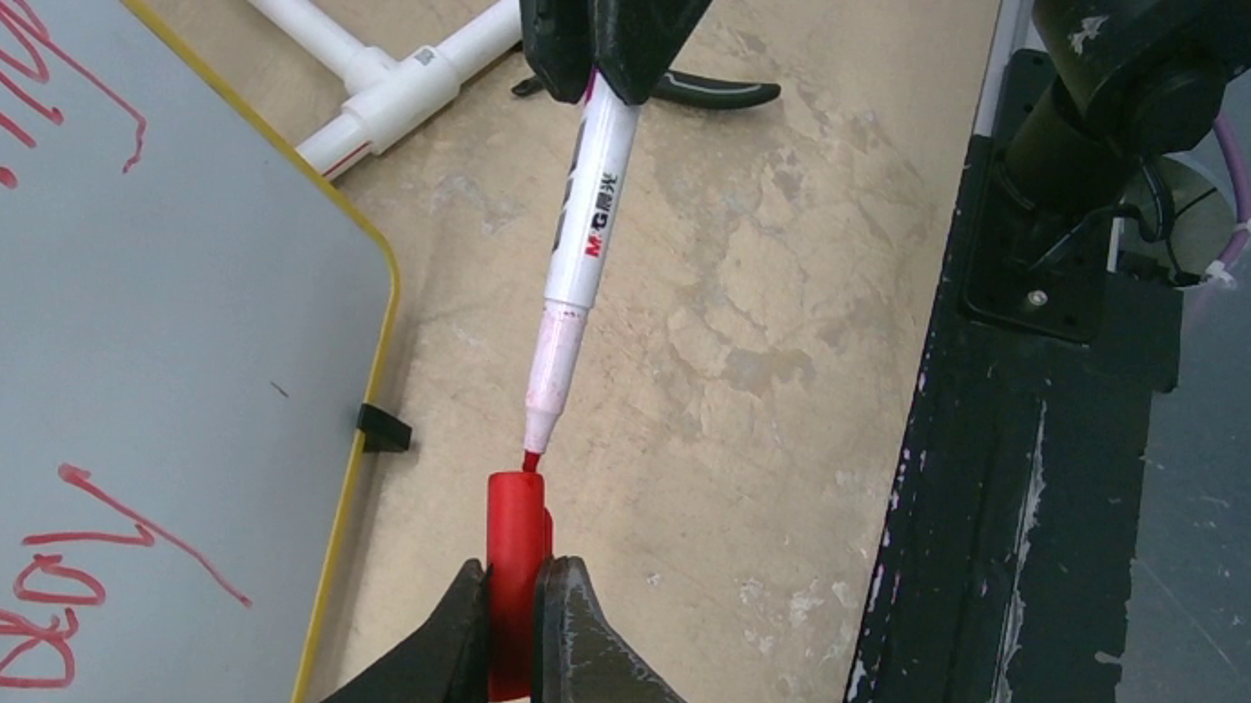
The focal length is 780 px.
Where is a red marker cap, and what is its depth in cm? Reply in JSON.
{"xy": [516, 545], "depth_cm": 14.3}
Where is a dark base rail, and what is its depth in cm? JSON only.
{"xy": [1024, 455], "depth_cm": 38.4}
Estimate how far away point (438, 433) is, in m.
0.401
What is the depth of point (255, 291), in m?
0.321
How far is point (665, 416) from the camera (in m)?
0.403
